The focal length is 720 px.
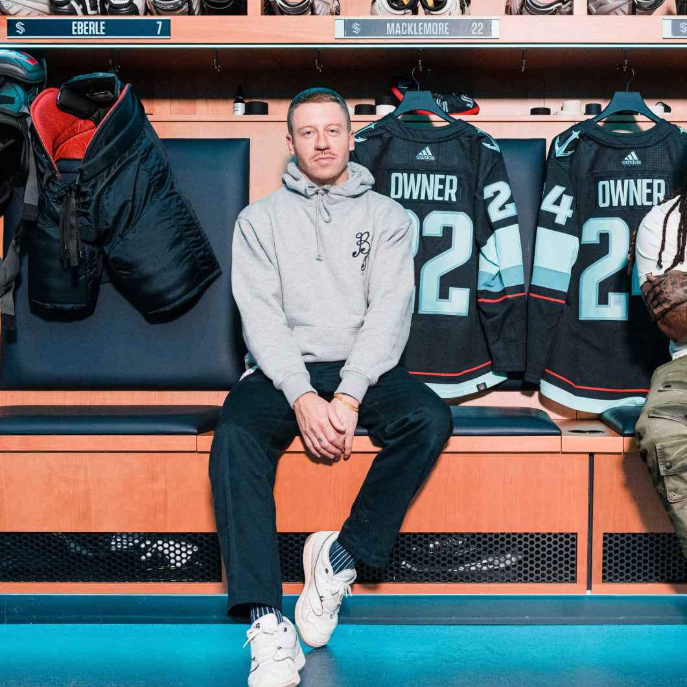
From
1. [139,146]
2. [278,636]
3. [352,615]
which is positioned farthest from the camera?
[139,146]

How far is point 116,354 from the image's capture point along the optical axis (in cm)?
211

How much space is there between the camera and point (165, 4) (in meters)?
2.18

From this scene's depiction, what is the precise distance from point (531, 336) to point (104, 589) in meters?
1.30

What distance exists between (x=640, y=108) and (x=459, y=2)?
62cm

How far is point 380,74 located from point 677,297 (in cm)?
134

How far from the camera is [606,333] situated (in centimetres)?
203

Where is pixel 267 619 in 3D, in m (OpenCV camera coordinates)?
(-0.14, 0.50, 1.28)

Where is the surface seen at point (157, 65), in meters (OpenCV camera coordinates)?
(-0.61, -0.92, 2.39)

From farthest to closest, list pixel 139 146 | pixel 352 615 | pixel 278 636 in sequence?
pixel 139 146, pixel 352 615, pixel 278 636

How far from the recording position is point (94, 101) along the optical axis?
214 cm

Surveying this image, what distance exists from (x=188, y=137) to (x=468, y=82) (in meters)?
0.96

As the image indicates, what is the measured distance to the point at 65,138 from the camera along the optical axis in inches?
82.8

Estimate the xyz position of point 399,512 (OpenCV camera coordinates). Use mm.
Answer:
(115, 347, 1463)

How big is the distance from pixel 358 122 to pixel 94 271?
35.5 inches

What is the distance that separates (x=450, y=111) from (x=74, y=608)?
1.73 meters

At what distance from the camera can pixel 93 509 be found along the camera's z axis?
5.33 ft

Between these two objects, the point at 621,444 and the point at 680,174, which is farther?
the point at 680,174

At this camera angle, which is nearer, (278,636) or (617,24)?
(278,636)

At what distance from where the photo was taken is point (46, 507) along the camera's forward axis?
1632 mm

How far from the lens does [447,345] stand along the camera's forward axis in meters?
2.07

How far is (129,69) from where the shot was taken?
2.41m

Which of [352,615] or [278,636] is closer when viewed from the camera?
[278,636]
